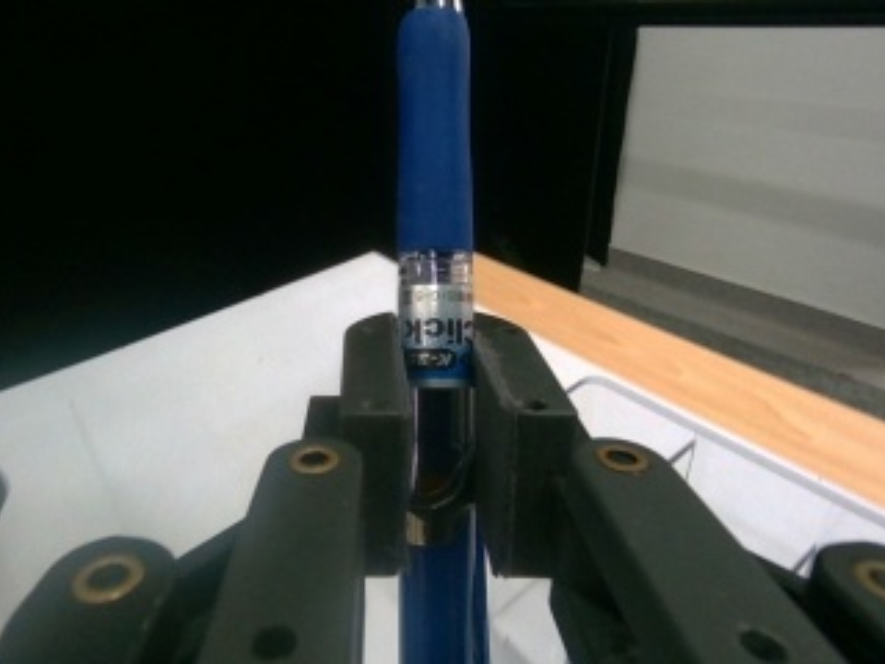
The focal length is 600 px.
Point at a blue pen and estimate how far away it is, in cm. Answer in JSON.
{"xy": [441, 582], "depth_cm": 8.8}
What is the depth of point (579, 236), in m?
1.32
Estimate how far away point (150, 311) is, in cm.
108.6
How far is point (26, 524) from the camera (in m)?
0.33
